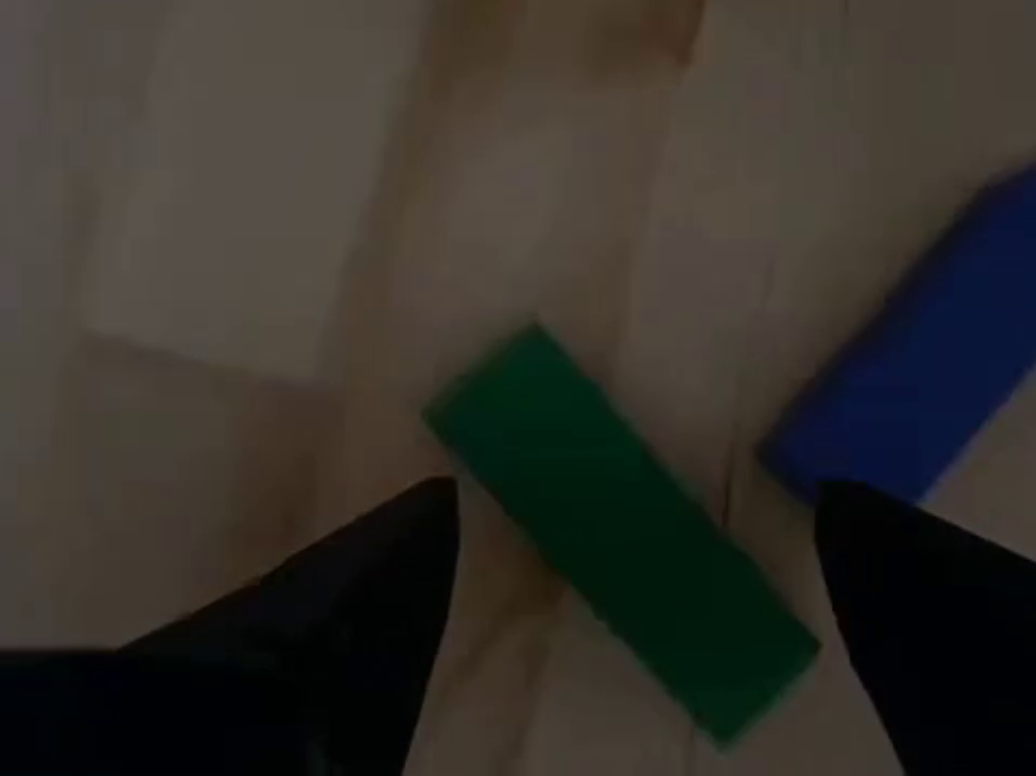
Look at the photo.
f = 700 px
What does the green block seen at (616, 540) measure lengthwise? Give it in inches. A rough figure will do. 3
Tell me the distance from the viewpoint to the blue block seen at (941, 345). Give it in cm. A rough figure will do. 12
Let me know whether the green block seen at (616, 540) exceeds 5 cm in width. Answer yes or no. no
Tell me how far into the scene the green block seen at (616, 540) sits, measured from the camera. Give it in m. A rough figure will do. 0.12
